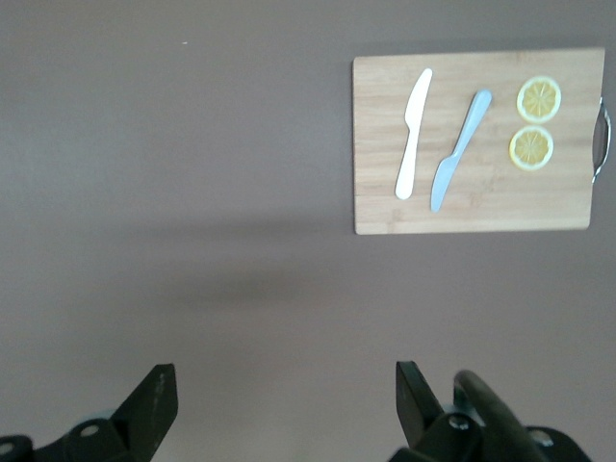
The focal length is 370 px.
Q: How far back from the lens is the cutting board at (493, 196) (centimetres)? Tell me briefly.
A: The cutting board at (493, 196) is at a depth of 51.8 cm.
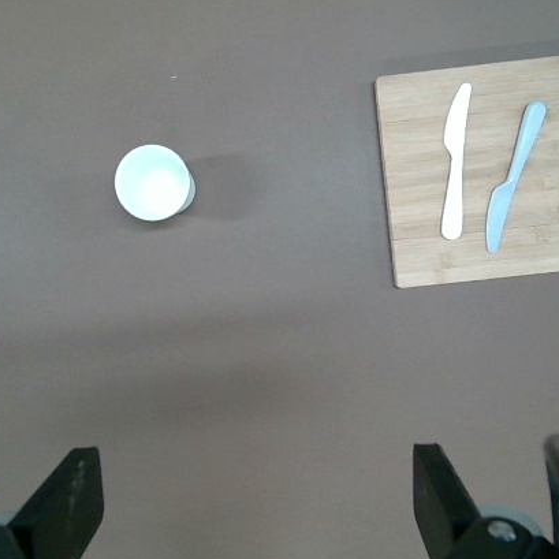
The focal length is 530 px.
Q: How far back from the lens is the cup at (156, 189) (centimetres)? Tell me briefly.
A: The cup at (156, 189) is at a depth of 57.0 cm.
